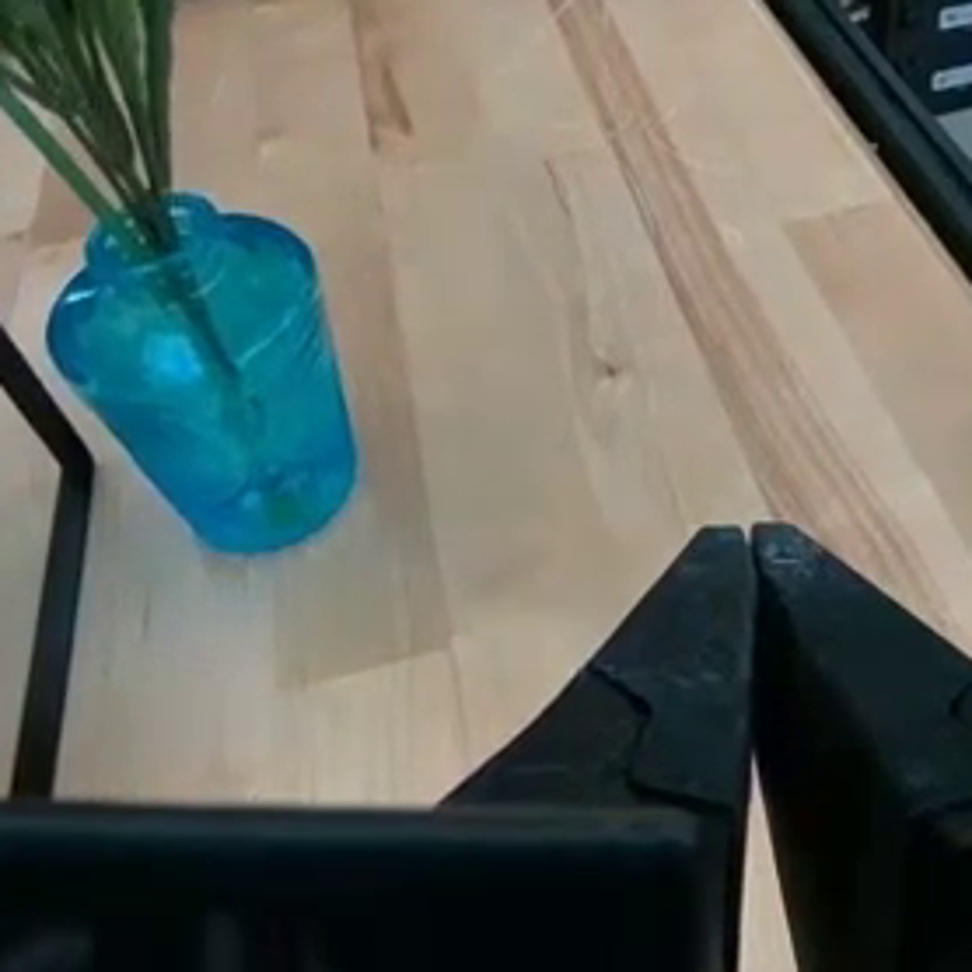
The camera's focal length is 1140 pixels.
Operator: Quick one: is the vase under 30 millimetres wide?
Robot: no
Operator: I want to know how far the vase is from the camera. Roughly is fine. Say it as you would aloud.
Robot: two hundred eighty-five millimetres
